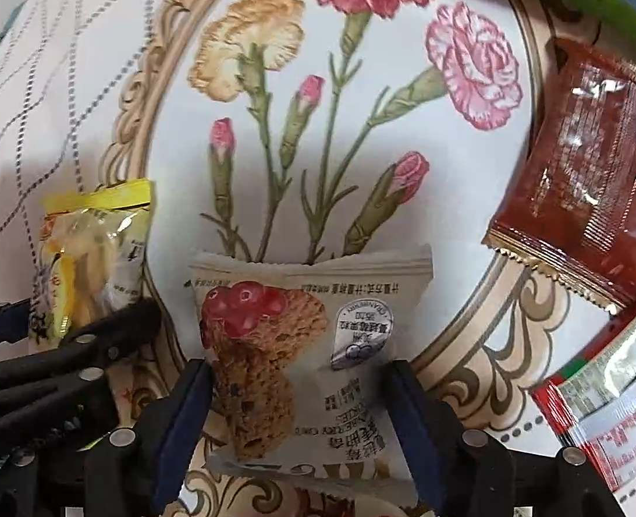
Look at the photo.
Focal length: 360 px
What distance is the spot at (146, 183) from the camera at?
A) 0.10 m
B) 0.05 m
C) 0.02 m
D) 0.21 m
A

how far is the spot at (531, 50) from the spot at (474, 353) in real life
A) 0.09 m
B) 0.06 m
A

how far away is the spot at (253, 153) from the spot at (447, 197)
A) 0.05 m
B) 0.09 m
A

What distance separates the spot at (474, 353) from the camera?
A) 0.05 m
B) 0.03 m
C) 0.01 m
D) 0.09 m
D

distance from the spot at (146, 183) to the spot at (341, 113)?
A) 0.30 m
B) 0.14 m
C) 0.06 m
D) 0.03 m
C

What's the depth to the spot at (531, 50)?
A) 0.08 m
B) 0.12 m
A

At what distance from the camera does the spot at (405, 388) appear?
A) 0.08 m
B) 0.02 m
C) 0.04 m
A

